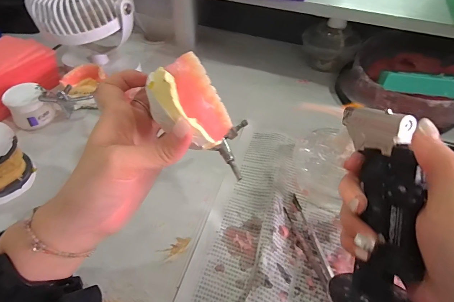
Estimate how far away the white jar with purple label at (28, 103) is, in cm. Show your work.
Edges: (16, 84), (41, 128)
Actual span ≈ 6.9 cm
Apparent span = √((41 - 16)² + (128 - 84)²) = 51 px
Focal length ≈ 290 px
Depth = focal length · actual span / apparent span = 290 · 6.9 / 51 = 39.2 cm
